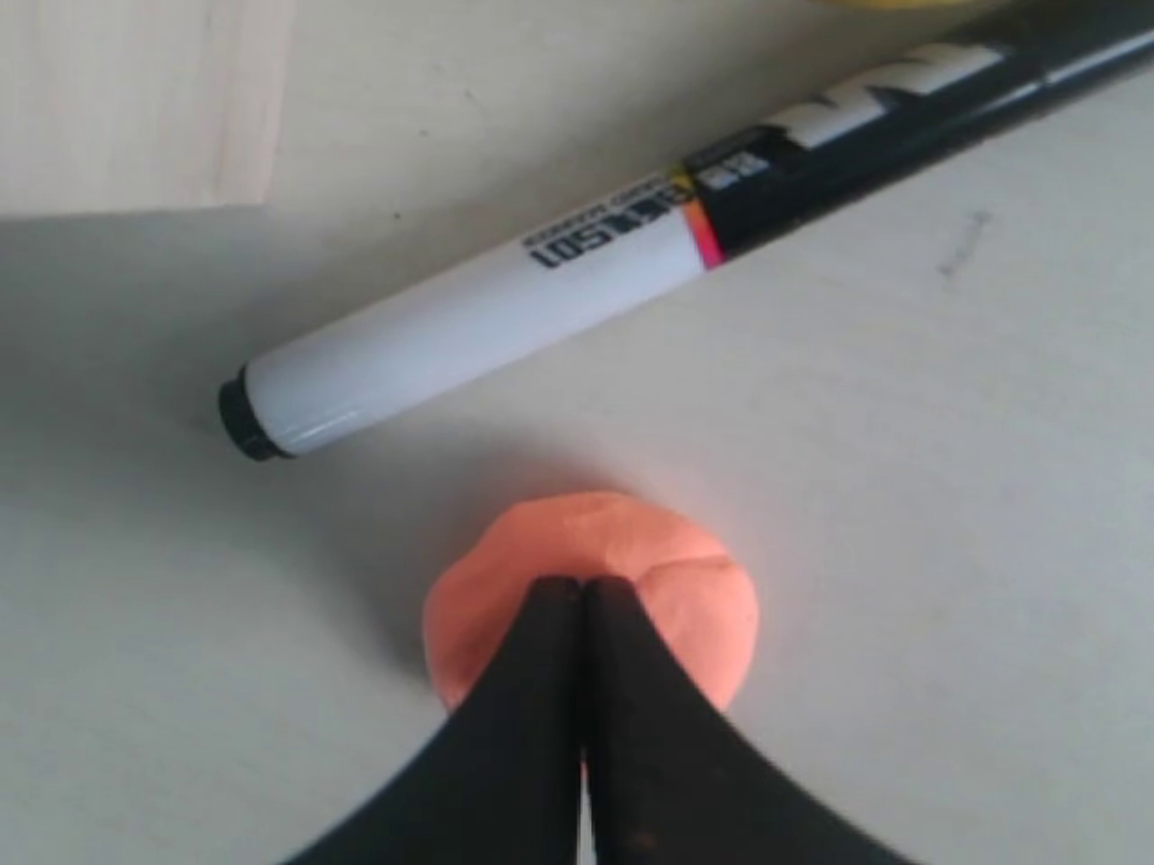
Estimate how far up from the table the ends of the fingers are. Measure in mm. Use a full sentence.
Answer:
The tool tip's height over the table is 21 millimetres.
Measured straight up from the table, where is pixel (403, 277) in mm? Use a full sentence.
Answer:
Relative to the table, the height of pixel (403, 277) is 0 millimetres.
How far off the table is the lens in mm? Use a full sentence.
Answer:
The camera is 129 millimetres above the table.
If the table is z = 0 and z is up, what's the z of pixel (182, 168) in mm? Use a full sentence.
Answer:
Relative to the table, the height of pixel (182, 168) is 26 millimetres.
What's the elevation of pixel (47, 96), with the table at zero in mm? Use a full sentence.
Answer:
Pixel (47, 96) is 52 millimetres above the table.
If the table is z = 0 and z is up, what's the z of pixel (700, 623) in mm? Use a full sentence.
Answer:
Measured up from the table, pixel (700, 623) is at 16 millimetres.
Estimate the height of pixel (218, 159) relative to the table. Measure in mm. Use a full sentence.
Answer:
Measured up from the table, pixel (218, 159) is at 17 millimetres.
